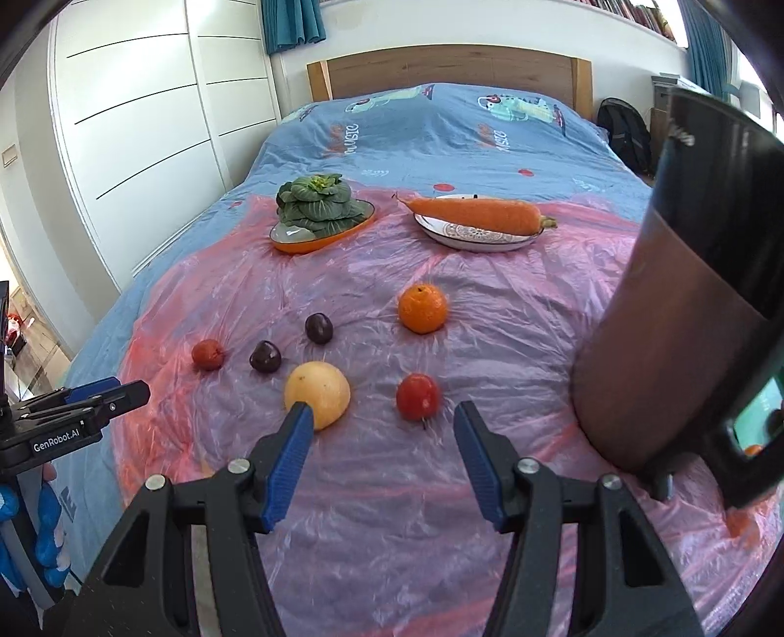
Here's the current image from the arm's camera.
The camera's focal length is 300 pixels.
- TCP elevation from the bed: 3.0in
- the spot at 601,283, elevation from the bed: 0.7in
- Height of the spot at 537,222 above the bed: 1.0in
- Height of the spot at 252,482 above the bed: 4.6in
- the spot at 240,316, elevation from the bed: 0.0in
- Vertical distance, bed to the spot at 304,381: 1.1in
